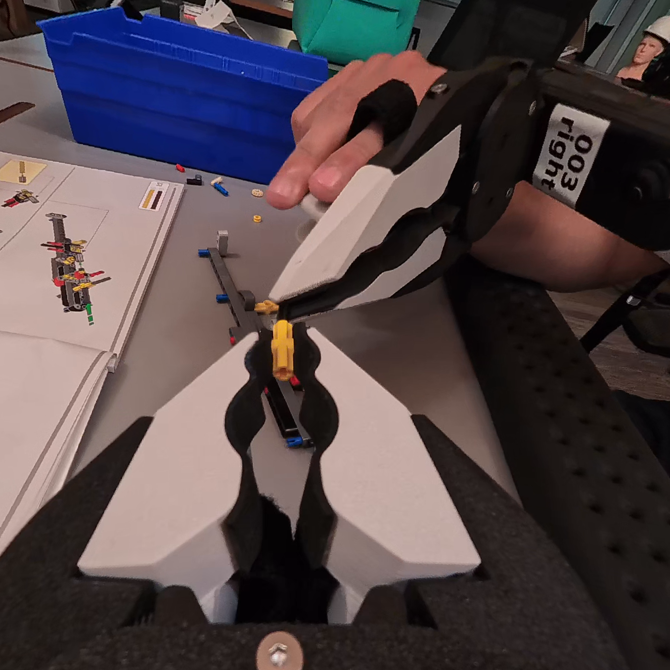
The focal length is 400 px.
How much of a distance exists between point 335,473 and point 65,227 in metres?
0.347

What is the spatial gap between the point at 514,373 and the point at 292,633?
11.01 inches

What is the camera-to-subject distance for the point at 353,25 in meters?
1.201

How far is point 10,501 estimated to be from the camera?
15.1 cm

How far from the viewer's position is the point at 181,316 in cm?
27.8

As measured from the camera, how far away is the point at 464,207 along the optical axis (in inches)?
8.30

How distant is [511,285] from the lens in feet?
1.317

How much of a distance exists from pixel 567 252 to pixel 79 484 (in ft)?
1.361

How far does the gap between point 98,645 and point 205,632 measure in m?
0.014

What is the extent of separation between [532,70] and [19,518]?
294mm

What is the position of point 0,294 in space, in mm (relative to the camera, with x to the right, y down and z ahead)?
(-221, -25, 239)

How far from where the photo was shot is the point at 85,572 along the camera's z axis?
54 millimetres

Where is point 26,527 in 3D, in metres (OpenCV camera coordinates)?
(-0.054, 0.034, 0.060)

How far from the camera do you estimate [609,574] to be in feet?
0.632

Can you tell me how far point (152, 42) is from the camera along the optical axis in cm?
55.7

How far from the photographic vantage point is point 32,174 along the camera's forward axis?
366 millimetres

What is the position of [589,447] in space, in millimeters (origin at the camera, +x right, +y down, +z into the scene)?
(151, 71, 257)
